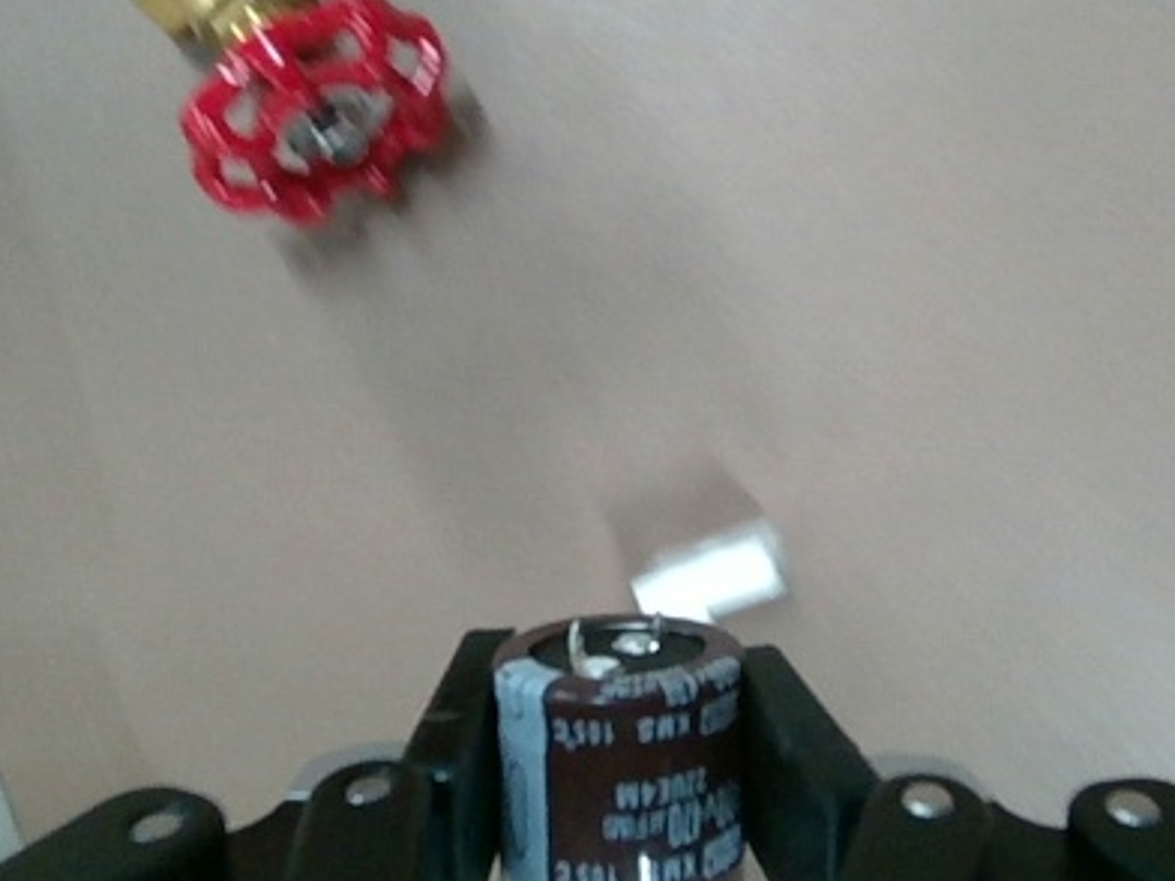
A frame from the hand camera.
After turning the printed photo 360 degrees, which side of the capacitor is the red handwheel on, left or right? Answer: Left
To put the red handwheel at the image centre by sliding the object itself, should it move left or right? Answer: Right
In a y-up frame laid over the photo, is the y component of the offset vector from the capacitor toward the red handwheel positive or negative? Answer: Positive
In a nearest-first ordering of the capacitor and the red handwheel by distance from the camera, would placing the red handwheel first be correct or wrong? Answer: Wrong
